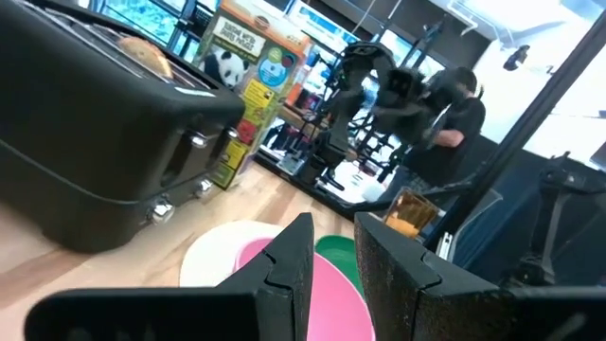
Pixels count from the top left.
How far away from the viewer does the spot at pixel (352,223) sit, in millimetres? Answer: Its depth is about 789 mm.
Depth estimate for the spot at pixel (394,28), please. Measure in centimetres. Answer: About 434.7 cm.
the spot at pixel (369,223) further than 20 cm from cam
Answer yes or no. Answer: No
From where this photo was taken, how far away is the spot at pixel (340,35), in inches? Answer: That's 166.7 in.
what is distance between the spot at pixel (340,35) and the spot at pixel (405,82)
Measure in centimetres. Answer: Estimated: 413.3 cm.
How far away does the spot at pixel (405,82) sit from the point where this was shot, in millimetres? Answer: About 508 mm.
